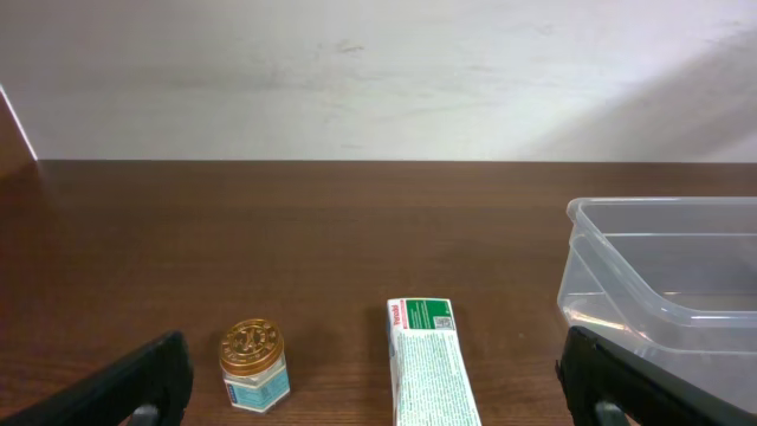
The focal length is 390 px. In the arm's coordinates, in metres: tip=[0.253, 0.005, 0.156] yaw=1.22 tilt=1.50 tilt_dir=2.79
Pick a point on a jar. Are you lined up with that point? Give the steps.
Jar: pixel (253, 361)
Spot straight below the gripper: below the picture
Gap right in the picture ≈ -0.076 m
Gap up in the picture ≈ 0.094 m
Picture right, in the arm's axes = (cos(yaw), sin(yaw)) = (cos(1.22), sin(1.22)) = (0.344, 0.939)
Picture up, in the arm's axes = (-sin(yaw), cos(yaw)) = (-0.939, 0.344)
Move = gap right × picture right + gap up × picture up = -0.076 × (0.344, 0.939) + 0.094 × (-0.939, 0.344) = (-0.114, -0.039) m
Target = tip + move = (0.253, 0.005) + (-0.114, -0.039) = (0.139, -0.034) m
Length of the move = √((-0.114)² + (-0.039)²) = 0.120 m
Lined up (within 0.02 m)? 0.120 ≥ 0.02, so no
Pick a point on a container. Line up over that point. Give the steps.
Container: pixel (634, 241)
Spot straight below the gripper: below the picture
Gap right in the picture ≈ 0.219 m
Gap up in the picture ≈ 0.202 m
Picture right, in the arm's axes = (cos(yaw), sin(yaw)) = (cos(1.22), sin(1.22)) = (0.344, 0.939)
Picture up, in the arm's axes = (-sin(yaw), cos(yaw)) = (-0.939, 0.344)
Move = gap right × picture right + gap up × picture up = 0.219 × (0.344, 0.939) + 0.202 × (-0.939, 0.344) = (-0.114, 0.275) m
Target = tip + move = (0.253, 0.005) + (-0.114, 0.275) = (0.139, 0.280) m
Length of the move = √((-0.114)² + 0.275²) = 0.298 m
Lined up before moving (within 0.02 m)? 0.298 ≥ 0.02, so no
